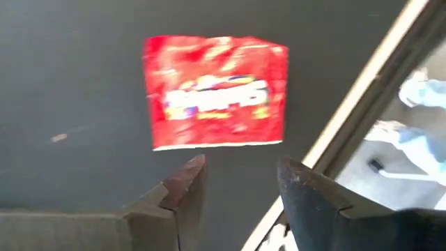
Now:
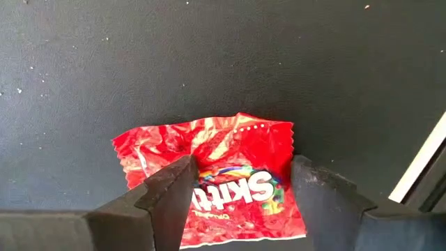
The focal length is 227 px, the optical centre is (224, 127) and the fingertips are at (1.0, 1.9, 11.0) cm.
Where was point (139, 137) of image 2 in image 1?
[166, 45]
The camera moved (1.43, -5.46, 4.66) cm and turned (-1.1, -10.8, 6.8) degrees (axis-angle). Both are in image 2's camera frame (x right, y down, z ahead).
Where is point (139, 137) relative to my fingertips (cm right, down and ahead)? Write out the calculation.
In image 1: (166, 45)
Lens distortion: small
Without the rotation = (166, 45) rotated by (1.1, 10.8, -6.8) degrees = (200, 48)
Shift in y = 48 - 137 = -89 px
Pixels from centre = 48 - 127 = -79 px
Depth = (focal length × move down - pixels from centre × move ahead) / shift = (227 × (-5.46) - (-79) × 4.66) / (-89) = (-1239.42 - (-368.14)) / (-89) = -871.28 / (-89) = 9.8 cm
Right of the camera = (x - centre x) × depth / focal length = (139 - 224) × 9.8 / 227 = -3.7 cm
Down from the camera = (y - centre y) × depth / focal length = (137 - 127) × 9.8 / 227 = 0.4 cm
Offset = (right, down, depth) - fingertips = (-3.7, 0.4, 9.8) - (1.0, 1.9, 11.0) = (-4.7, -1.5, -1.2) cm
Between the fingers? no
